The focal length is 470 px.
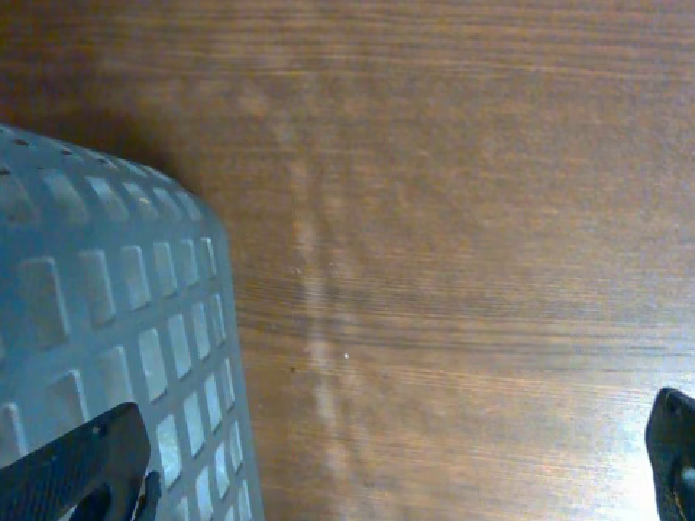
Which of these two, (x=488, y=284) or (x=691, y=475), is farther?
(x=488, y=284)

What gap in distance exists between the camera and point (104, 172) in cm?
20.0

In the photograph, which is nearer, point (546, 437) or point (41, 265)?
point (41, 265)

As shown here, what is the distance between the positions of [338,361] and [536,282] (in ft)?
0.436

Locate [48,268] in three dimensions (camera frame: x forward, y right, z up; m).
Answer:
(0.150, -0.090, -0.002)

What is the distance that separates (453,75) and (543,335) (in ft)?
0.531

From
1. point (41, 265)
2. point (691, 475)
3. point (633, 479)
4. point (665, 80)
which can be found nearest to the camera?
point (691, 475)

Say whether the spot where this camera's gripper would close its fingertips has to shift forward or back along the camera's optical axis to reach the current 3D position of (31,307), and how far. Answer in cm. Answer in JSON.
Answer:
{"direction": "forward", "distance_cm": 4.5}

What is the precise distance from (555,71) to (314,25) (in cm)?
14.2

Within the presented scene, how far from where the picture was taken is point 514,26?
0.841ft

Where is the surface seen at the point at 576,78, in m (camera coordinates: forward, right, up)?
(0.253, 0.129, 0.102)

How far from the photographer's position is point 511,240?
10.68 inches

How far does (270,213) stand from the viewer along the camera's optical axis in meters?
0.301

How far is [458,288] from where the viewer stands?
0.925ft

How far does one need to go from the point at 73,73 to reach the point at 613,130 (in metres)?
0.336

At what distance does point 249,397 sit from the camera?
32.1 cm

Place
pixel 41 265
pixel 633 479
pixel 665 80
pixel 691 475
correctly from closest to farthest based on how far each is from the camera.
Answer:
pixel 691 475 < pixel 41 265 < pixel 665 80 < pixel 633 479

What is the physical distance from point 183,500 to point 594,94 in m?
0.288

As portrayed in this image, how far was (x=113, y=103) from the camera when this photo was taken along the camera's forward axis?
1.031 feet

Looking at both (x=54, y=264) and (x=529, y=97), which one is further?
(x=529, y=97)

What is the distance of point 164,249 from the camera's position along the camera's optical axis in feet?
0.728

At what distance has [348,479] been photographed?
1.031 ft

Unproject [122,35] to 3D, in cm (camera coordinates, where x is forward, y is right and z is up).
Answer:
(30.7, -14.1, 14.2)

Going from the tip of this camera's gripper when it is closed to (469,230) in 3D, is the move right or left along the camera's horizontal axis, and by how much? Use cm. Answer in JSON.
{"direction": "right", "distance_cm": 6.6}

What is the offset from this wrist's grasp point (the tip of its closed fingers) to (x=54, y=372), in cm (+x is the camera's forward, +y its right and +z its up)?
(4.9, -9.3, 0.1)

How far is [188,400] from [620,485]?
259 mm

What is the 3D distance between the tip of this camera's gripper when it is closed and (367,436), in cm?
22.8
